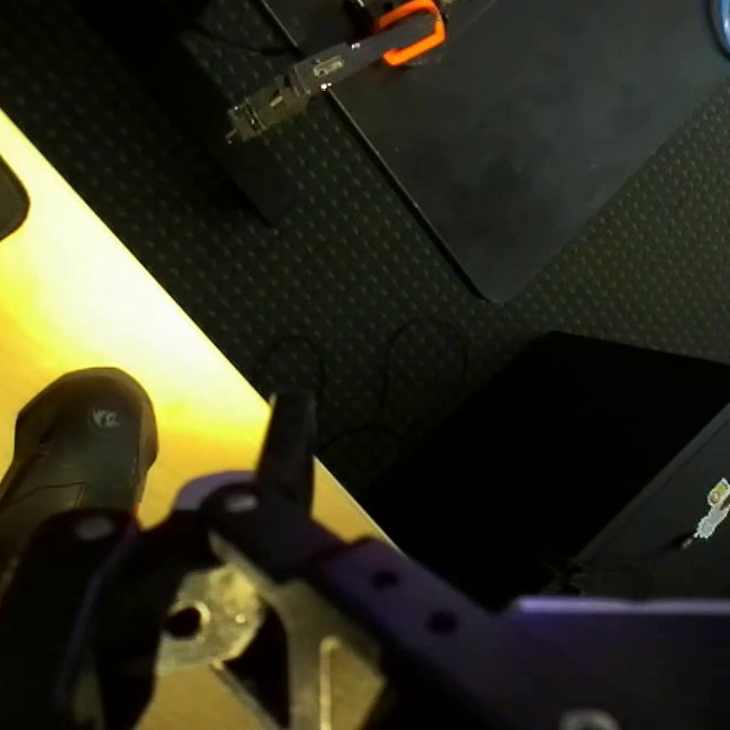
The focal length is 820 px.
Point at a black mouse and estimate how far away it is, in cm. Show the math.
Pixel: (88, 445)
Endpoints: (11, 462), (133, 507)
Span in pixels = √((133 - 11)² + (507 - 462)²) = 130 px
Physical span ≈ 6.0 cm
Distance = focal length · physical span / span in pixels = 820 · 6.0 / 130 = 37.8 cm
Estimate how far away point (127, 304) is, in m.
0.423
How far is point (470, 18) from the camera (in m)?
0.478
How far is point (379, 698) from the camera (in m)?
0.090
